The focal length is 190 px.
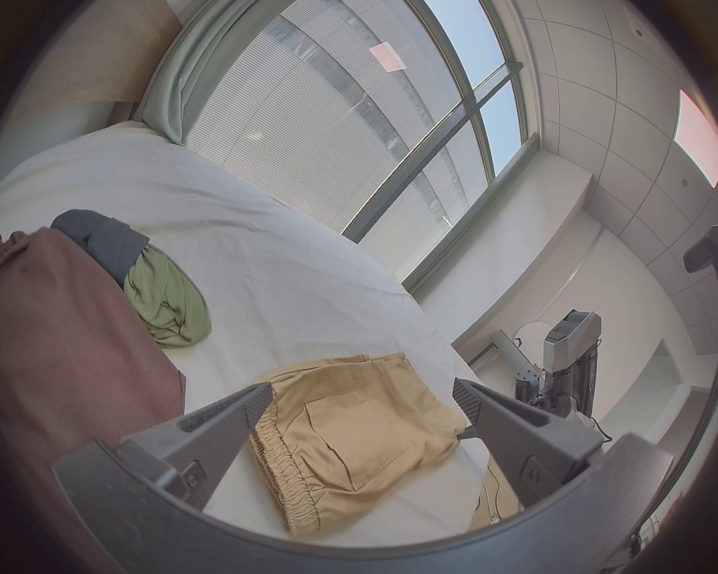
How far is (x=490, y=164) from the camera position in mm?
1697

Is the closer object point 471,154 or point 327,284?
point 327,284

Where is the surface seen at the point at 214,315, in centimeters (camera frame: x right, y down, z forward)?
(-20.8, 4.1, 23.8)

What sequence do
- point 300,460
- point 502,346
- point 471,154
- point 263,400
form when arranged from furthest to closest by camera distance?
point 502,346, point 471,154, point 300,460, point 263,400

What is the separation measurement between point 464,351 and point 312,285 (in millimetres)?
2570

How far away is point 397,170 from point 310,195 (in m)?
0.710

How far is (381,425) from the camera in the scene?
0.260m

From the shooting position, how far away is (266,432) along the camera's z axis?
144 mm

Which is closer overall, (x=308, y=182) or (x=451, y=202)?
(x=308, y=182)

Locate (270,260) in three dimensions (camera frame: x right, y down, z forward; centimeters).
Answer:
(-21.9, -6.6, 45.2)

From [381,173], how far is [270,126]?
33.82 inches

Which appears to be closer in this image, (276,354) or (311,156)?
(276,354)

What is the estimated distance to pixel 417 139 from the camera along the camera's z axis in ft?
4.162

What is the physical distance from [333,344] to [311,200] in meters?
1.184

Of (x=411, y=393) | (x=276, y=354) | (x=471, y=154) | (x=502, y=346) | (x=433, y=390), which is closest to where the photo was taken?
(x=276, y=354)

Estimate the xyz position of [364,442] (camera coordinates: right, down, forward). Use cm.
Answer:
(0.7, 19.8, 20.6)

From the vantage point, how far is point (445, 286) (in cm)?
207.7

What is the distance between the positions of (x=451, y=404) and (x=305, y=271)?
604 mm

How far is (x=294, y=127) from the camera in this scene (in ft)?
2.940

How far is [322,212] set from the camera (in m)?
1.381

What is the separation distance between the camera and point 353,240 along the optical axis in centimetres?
153.6

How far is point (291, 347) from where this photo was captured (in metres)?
0.303

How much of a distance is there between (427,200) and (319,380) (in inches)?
72.32
